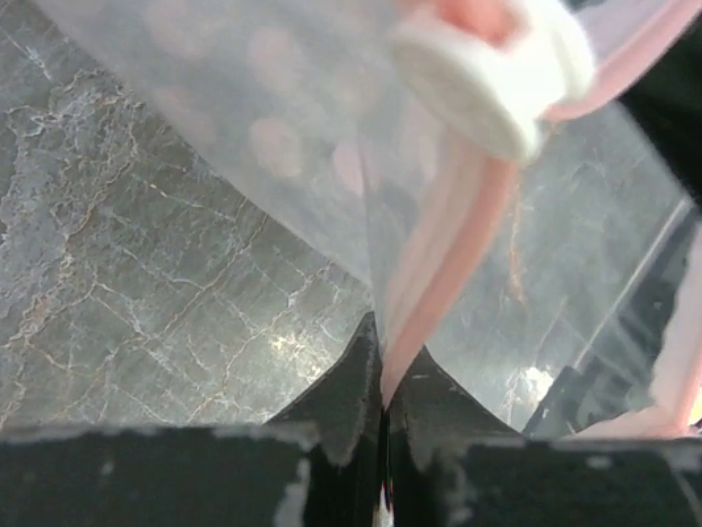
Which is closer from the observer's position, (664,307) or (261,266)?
(261,266)

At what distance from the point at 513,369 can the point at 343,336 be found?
11.5cm

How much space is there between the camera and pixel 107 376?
219 mm

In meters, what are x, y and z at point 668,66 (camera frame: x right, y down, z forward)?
(0.062, -0.039, 0.106)

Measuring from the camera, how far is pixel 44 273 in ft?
0.678

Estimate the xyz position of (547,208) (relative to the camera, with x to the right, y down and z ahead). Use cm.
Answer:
(11.7, -3.3, 33.0)

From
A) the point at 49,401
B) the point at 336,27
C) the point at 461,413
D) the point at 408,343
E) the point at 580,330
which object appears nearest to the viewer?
the point at 461,413

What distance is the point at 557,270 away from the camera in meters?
0.337

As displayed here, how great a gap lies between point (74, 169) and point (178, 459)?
0.202 m

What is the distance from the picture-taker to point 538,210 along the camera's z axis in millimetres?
326

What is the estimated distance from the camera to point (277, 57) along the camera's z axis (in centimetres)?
24.4

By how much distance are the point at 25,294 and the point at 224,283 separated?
6.9 cm

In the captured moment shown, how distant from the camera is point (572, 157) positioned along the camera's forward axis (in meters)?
0.339

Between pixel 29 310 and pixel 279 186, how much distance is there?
0.103 m

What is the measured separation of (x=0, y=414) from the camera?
7.99 inches

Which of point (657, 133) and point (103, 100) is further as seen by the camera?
point (103, 100)

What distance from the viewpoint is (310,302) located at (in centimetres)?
25.8

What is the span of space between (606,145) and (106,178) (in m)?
0.294

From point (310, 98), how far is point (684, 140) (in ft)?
0.549

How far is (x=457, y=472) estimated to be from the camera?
0.032 m

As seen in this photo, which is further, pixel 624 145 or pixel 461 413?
pixel 624 145

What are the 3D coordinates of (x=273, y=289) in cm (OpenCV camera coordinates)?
(-3.3, 1.1, 24.9)

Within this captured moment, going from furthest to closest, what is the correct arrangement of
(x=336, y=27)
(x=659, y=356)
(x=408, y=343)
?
(x=659, y=356) → (x=336, y=27) → (x=408, y=343)
